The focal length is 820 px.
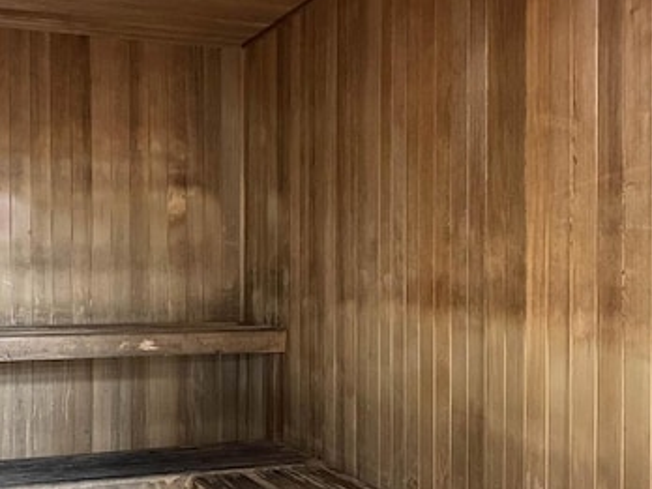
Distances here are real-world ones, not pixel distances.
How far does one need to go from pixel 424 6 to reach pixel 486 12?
0.29 meters

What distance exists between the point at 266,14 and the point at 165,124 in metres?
0.73

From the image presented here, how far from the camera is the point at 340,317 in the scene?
287cm

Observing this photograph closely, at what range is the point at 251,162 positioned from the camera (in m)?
3.65

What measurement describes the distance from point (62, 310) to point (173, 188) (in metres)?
0.74

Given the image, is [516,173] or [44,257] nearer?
[516,173]

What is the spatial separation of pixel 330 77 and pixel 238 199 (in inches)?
39.1

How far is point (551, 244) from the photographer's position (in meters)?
1.94

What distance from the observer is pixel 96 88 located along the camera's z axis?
11.6 feet

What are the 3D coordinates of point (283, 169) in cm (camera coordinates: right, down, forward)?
(-17, -30, 331)

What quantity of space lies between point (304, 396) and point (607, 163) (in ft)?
5.54

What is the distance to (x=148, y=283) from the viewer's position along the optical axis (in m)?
3.60

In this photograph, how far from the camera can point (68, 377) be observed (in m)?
3.40

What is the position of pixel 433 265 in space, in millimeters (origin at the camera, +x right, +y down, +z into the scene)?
(301, 59, 2345)

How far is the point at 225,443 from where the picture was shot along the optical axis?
3479 mm

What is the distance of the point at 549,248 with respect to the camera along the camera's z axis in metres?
1.95

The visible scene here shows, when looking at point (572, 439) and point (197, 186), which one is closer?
point (572, 439)

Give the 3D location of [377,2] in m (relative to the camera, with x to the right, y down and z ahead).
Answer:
(0.16, -0.77, 2.66)

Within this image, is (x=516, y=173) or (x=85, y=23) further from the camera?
(x=85, y=23)

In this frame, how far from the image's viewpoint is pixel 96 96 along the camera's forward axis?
11.6 feet

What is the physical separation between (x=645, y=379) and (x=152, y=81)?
2.61 meters
